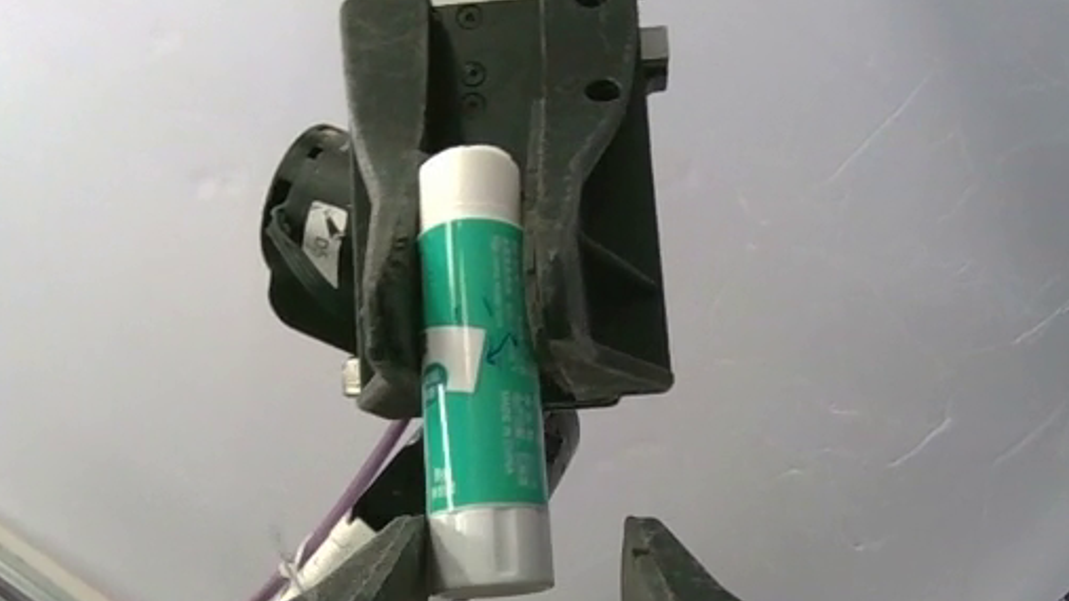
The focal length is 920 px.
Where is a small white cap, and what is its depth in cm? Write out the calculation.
Pixel: (471, 186)
Edges: (420, 187), (519, 187)
Size in pixels = 519 − 420 = 99 px
Physical size ≈ 1.7 cm
Depth = focal length × physical size ÷ size in pixels = 920 × 1.7 ÷ 99 = 15.8 cm
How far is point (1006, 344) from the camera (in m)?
0.69
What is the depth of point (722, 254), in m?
0.70
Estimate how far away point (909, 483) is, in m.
0.72
